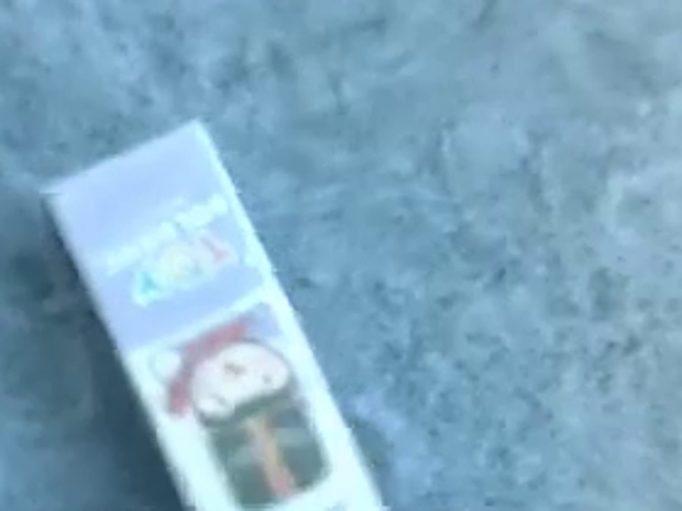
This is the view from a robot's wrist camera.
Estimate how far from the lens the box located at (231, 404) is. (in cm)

9.9 cm

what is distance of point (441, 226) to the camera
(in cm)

11.8 cm

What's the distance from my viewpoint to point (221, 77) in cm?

11.4 cm

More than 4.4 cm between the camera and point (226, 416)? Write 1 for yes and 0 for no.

1

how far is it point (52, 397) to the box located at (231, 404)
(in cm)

2.3 cm

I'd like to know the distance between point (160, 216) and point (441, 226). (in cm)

3.5 cm

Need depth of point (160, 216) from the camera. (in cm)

9.5 cm

